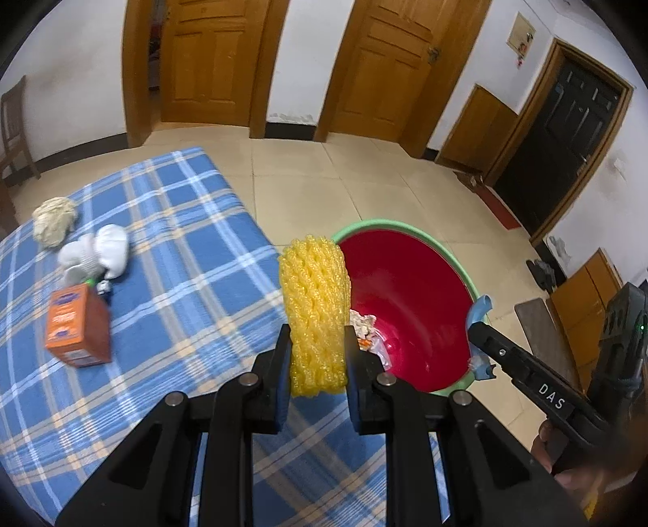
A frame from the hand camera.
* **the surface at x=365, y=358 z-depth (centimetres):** 9.2
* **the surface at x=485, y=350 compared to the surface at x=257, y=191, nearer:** surface at x=485, y=350
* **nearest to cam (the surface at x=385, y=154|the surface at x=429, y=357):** surface at x=429, y=357
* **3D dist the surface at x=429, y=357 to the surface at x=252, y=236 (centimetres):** 34.0
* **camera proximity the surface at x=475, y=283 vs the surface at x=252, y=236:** surface at x=252, y=236
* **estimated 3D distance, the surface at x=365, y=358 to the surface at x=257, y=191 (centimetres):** 118.2
